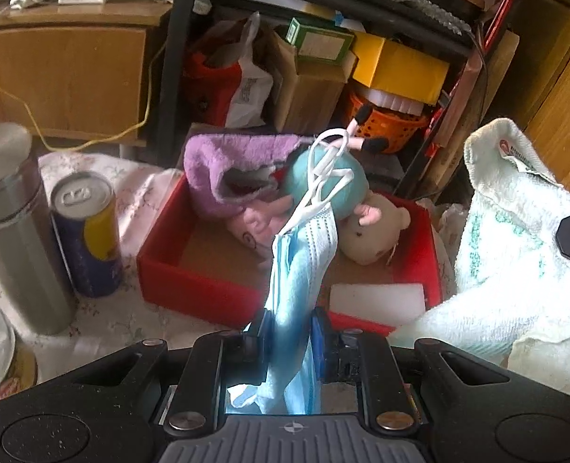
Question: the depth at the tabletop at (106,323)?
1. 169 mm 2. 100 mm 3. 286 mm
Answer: 3.

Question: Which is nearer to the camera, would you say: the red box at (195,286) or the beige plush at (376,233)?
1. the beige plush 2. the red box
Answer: 2.

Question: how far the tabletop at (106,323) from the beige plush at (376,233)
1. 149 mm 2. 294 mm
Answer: 2.

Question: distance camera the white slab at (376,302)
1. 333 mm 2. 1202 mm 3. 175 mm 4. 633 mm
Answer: 1.

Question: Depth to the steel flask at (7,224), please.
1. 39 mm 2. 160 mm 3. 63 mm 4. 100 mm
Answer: 2.

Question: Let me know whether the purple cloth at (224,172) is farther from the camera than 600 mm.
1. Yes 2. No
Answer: 2.

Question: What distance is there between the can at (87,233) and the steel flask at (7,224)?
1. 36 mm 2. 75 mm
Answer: 2.

